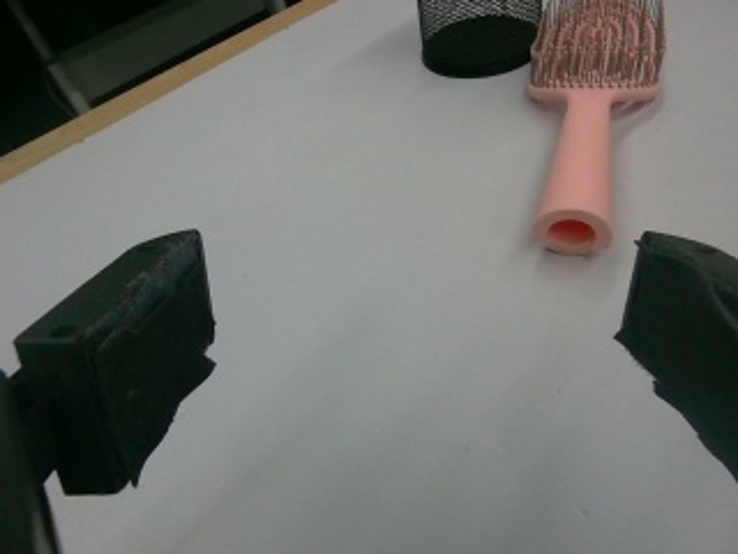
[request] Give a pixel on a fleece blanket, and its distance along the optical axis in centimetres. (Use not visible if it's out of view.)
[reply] not visible
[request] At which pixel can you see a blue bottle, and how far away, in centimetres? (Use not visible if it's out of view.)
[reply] not visible
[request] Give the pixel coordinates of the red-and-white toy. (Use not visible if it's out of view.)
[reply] not visible
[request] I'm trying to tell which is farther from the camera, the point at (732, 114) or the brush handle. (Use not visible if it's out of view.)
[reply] the point at (732, 114)
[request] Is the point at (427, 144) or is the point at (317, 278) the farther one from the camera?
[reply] the point at (427, 144)
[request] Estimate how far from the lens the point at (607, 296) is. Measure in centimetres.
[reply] 19.4 cm
